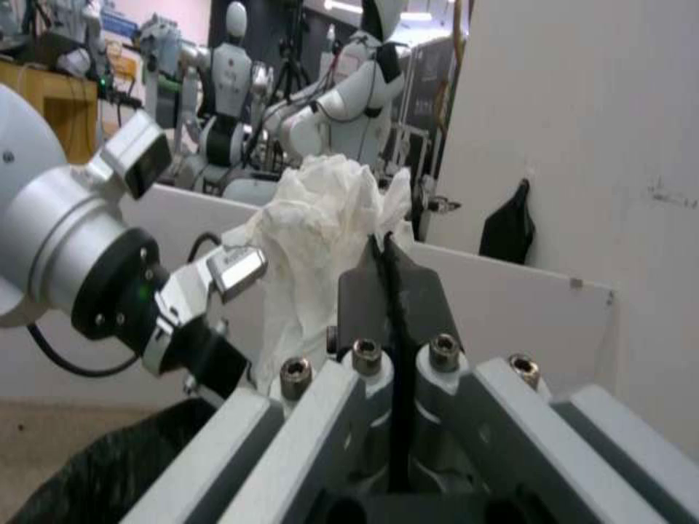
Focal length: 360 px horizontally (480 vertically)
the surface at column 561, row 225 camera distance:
4ft
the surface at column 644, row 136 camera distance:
4ft
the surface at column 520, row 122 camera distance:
5ft
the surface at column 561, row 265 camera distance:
4ft
